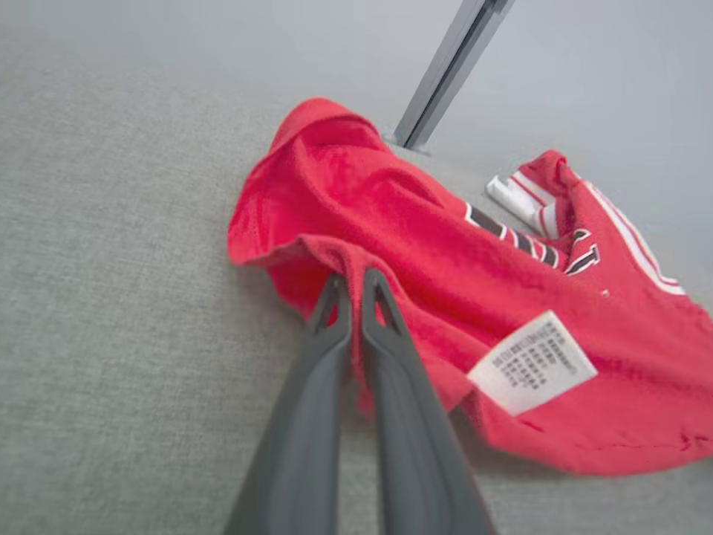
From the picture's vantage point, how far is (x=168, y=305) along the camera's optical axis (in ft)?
0.48

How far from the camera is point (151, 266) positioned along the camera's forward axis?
0.16m

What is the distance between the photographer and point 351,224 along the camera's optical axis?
0.530 feet

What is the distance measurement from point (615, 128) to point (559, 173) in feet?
1.41

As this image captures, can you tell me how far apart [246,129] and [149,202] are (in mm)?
104

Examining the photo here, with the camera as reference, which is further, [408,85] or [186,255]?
[408,85]

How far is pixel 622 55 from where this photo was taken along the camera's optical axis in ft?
1.74

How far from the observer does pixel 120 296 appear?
0.14m

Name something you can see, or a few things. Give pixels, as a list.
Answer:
- white care label (530, 362)

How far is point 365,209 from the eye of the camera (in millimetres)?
177

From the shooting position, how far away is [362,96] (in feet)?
1.92

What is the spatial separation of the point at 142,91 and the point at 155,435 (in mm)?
226

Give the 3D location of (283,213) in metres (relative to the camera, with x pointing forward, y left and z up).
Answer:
(0.170, 0.034, 0.025)

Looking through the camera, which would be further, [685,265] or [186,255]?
[685,265]

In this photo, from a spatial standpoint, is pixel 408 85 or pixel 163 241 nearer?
pixel 163 241

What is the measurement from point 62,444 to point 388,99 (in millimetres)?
600

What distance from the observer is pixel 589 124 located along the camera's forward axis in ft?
2.03

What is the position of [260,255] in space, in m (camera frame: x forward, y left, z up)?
(0.164, 0.043, 0.005)
